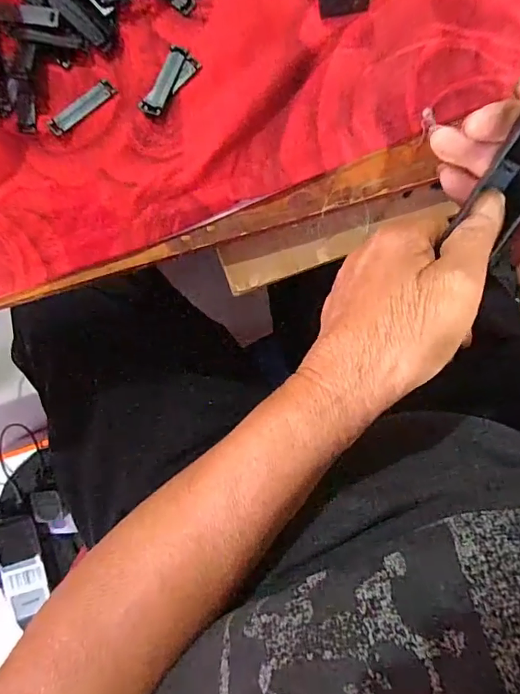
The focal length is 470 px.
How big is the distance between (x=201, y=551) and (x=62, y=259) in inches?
7.57

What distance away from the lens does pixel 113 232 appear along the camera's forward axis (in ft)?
0.95

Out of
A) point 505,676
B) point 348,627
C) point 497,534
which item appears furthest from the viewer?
point 497,534

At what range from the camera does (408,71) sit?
0.30 m

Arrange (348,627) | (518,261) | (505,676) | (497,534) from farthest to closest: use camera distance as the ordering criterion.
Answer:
(518,261) > (497,534) > (348,627) > (505,676)

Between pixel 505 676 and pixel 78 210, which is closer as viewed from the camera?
pixel 505 676

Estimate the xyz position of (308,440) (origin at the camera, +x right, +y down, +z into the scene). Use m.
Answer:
(0.021, 0.040, 0.199)

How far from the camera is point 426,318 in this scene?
0.20 metres

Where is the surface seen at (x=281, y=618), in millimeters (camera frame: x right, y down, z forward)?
(8, 107, 185)

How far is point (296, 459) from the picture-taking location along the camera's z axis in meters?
0.20

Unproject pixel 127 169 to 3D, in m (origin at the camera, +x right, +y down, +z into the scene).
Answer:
(-0.081, -0.108, 0.286)

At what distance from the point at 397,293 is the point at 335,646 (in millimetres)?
139

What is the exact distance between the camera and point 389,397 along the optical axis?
0.658 ft

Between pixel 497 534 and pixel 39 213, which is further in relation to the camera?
pixel 39 213

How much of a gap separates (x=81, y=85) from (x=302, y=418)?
0.24 meters

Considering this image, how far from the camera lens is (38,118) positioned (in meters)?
0.28

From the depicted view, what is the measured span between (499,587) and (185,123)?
28.8 centimetres

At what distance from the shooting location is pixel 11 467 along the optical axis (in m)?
0.65

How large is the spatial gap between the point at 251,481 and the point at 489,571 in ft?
0.32

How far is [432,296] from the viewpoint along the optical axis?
0.20 m

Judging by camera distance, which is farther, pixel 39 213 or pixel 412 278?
pixel 39 213

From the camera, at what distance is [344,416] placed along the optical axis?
0.20 m

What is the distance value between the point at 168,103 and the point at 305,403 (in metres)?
0.21
